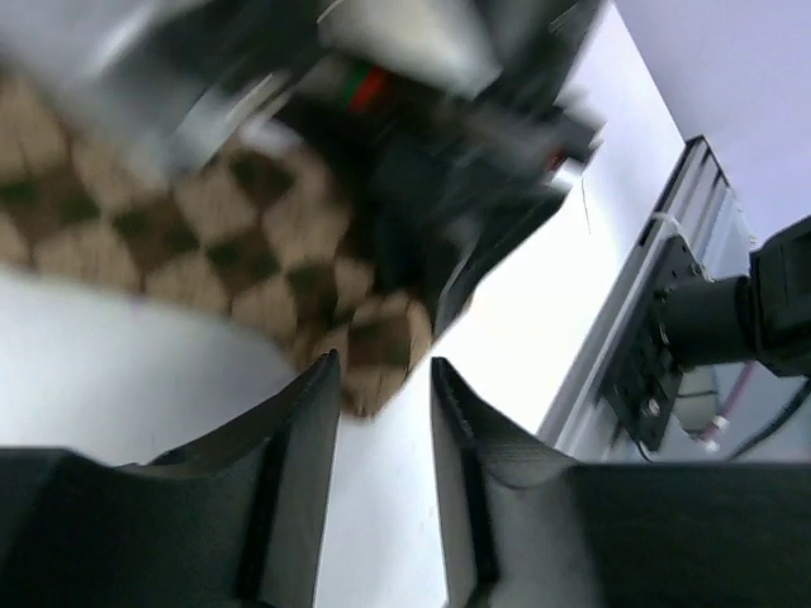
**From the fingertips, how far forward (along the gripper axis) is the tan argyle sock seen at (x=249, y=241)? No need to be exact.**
The tan argyle sock seen at (x=249, y=241): 6 cm.

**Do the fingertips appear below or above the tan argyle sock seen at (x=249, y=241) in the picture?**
The fingertips appear below the tan argyle sock seen at (x=249, y=241) in the picture.

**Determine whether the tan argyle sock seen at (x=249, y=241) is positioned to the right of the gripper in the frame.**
no

